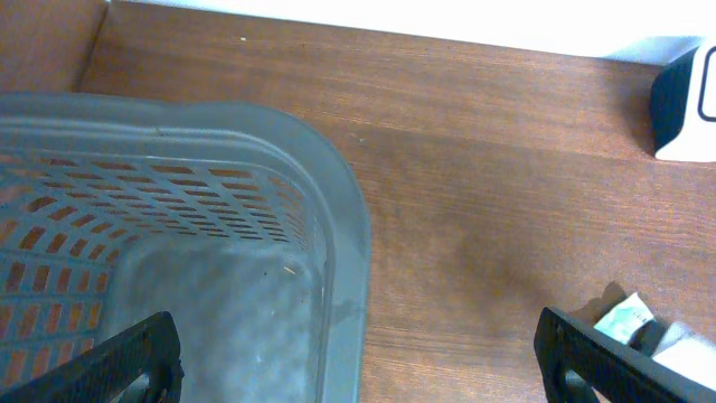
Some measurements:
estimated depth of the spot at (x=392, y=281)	0.43 meters
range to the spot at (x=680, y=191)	0.46 meters
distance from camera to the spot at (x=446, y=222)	0.45 meters
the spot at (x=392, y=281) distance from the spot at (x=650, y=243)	0.33 meters
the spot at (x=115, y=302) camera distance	0.41 meters
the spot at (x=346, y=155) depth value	0.47 meters
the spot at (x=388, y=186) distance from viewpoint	0.46 meters
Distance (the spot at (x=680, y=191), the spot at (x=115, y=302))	0.70 meters
